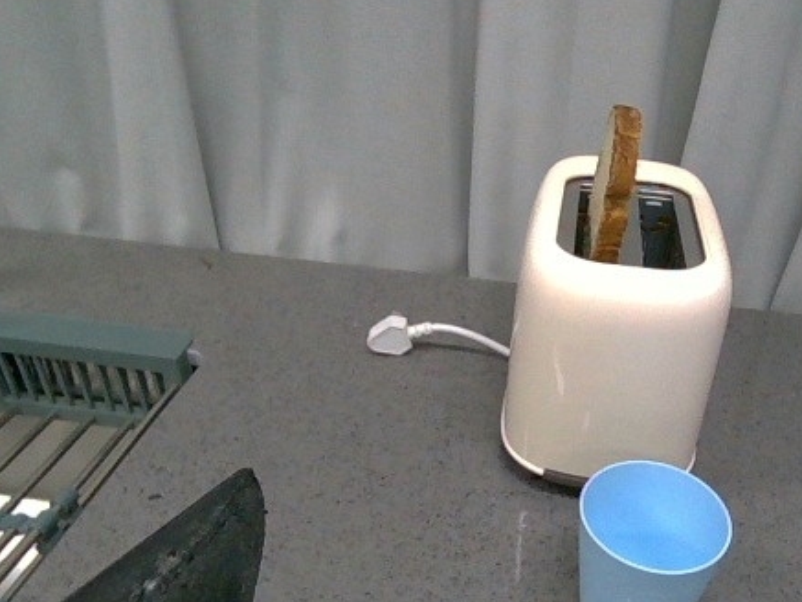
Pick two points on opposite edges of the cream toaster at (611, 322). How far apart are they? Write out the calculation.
Actual span ≈ 12.7 cm
Opposite edges: (514, 310), (722, 336)
Span in the image = √((722 − 514)² + (336 − 310)²) = 210 px
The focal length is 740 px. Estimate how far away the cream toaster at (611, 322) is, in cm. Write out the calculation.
Distance from the camera = focal length × actual span / span in the image = 740 × 12.7 / 210 = 44.8 cm
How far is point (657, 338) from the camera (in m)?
0.425
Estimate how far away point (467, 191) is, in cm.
71.5
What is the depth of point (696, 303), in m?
0.419
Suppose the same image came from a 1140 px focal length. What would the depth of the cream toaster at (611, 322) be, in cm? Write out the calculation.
Distance from the camera = focal length × actual span / span in the image = 1140 × 12.7 / 210 = 68.9 cm
